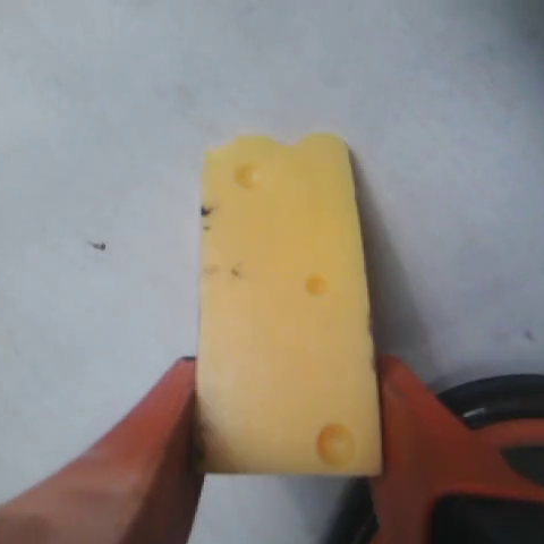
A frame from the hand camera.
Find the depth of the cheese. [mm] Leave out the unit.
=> 99
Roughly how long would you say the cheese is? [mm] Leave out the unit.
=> 63
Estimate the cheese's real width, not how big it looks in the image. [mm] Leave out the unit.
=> 31
